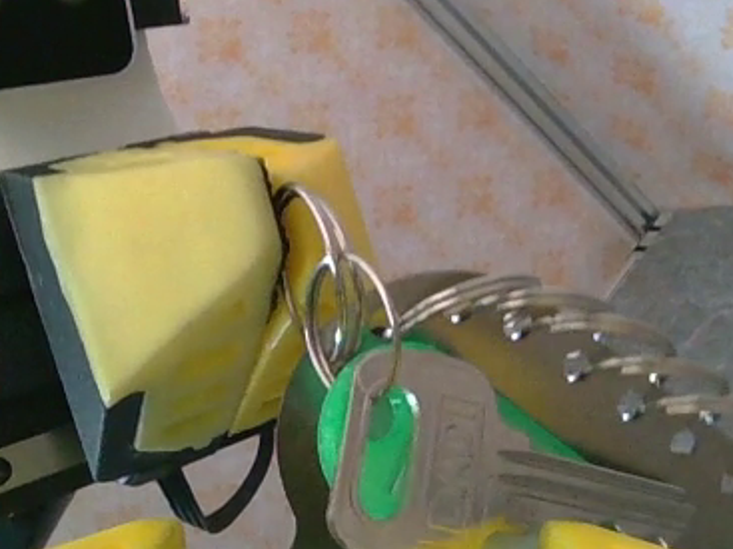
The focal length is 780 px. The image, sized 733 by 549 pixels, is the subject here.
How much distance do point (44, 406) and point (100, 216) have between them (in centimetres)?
7.4

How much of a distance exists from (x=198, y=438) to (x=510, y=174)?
2.499 feet

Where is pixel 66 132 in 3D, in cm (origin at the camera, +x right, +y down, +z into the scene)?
(-6.8, -3.2, 17.5)

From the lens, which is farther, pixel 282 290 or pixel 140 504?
pixel 140 504

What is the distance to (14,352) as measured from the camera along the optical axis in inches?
6.24

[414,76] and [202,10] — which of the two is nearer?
[202,10]

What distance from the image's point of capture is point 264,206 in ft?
0.331

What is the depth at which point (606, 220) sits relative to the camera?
2.932ft

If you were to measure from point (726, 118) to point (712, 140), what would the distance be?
0.133 ft

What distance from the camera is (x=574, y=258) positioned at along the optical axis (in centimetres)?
88.4

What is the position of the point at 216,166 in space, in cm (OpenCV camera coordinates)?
(-1.9, -1.4, 9.9)

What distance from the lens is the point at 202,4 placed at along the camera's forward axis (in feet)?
2.493

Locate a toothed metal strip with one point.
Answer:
(644, 400)

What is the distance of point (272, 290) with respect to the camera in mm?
105

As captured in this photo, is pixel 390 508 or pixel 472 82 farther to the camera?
pixel 472 82

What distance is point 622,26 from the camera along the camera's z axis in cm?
67.7

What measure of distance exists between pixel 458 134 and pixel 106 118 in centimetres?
69.1

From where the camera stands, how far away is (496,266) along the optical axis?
33.86 inches
